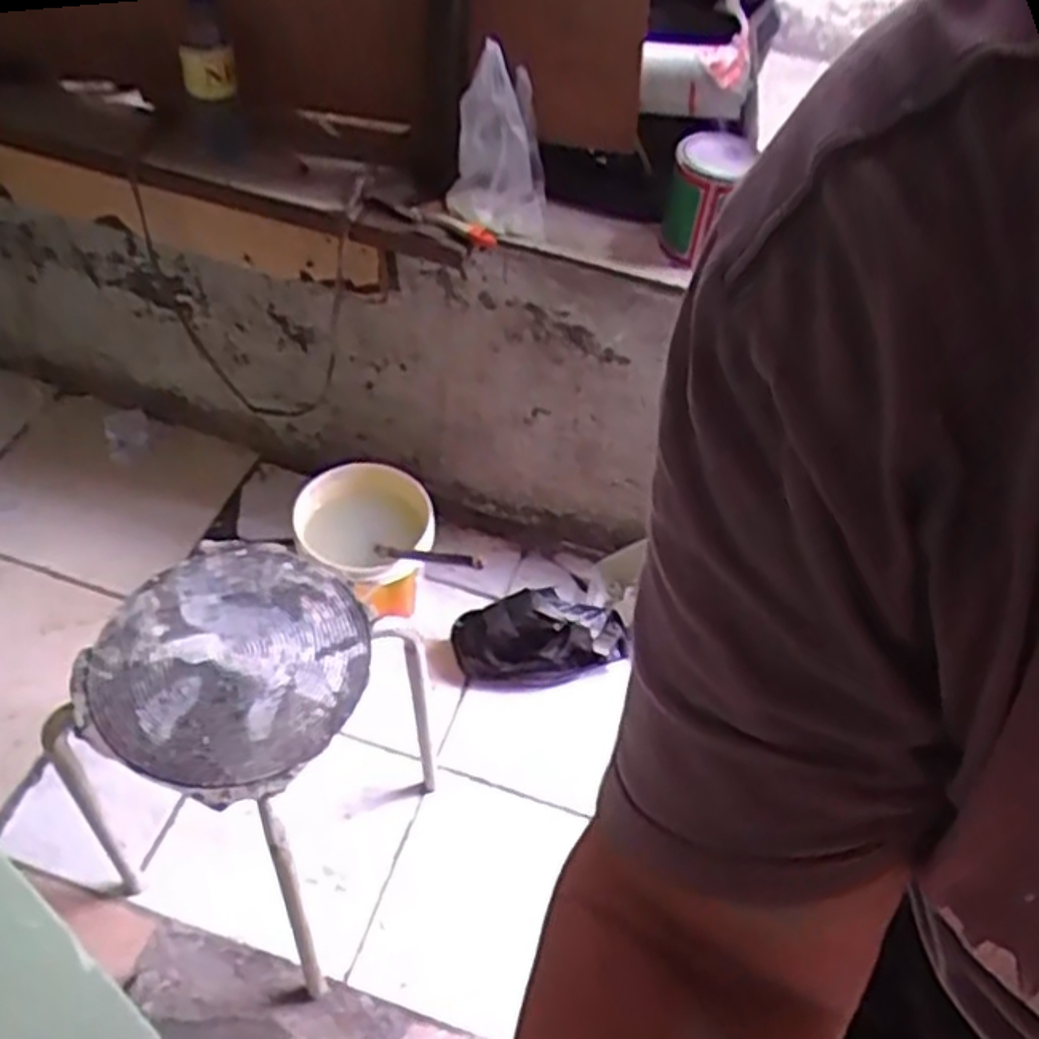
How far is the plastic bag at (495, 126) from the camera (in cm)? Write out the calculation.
Opposite edges: (498, 42), (472, 222)
Physical span ≈ 23.0 cm
Apparent span = √((498 − 472)² + (222 − 42)²) = 182 px
Focal length ≈ 970 px
Depth = focal length × physical span ÷ apparent span = 970 × 23.0 ÷ 182 = 122.6 cm
